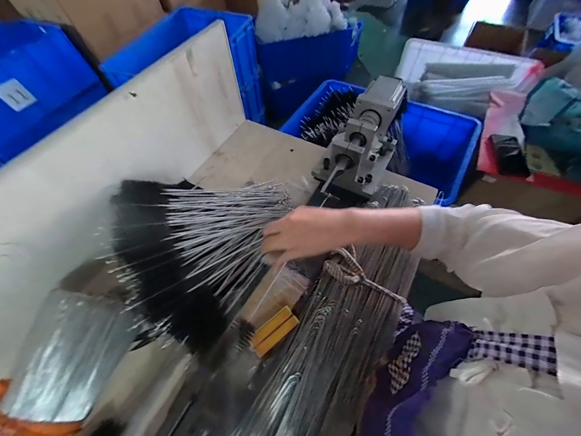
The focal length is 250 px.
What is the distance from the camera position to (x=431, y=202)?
2.092 feet

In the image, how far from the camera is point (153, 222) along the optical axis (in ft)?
1.396

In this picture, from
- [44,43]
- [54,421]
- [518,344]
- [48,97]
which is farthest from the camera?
[48,97]

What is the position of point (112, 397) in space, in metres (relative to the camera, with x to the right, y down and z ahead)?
(-0.319, 0.320, 0.439)

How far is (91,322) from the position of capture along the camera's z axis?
16.03 inches

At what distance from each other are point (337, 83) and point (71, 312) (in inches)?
42.68

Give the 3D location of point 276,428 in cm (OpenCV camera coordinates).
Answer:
(-2.3, 33.5, 39.0)

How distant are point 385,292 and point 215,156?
0.580 metres

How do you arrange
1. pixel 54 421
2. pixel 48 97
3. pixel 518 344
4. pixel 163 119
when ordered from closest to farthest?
pixel 518 344
pixel 54 421
pixel 163 119
pixel 48 97

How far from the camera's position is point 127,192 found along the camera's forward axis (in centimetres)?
44.6

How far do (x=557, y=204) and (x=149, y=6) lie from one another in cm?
217.5

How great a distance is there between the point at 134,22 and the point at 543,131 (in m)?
2.035

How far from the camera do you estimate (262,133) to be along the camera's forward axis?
762 millimetres

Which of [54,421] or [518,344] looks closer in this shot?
[518,344]

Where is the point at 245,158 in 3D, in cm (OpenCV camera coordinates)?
(-13.0, -17.2, 71.2)

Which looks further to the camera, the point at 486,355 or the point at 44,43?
the point at 44,43

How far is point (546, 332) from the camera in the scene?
187mm

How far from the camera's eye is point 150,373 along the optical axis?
45.6 cm

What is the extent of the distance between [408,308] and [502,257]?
0.359 meters

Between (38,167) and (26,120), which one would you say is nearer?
(38,167)

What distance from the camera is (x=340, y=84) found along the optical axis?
100.7 centimetres

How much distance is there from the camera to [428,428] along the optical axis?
8.65 inches

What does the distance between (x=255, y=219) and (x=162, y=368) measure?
0.330 m
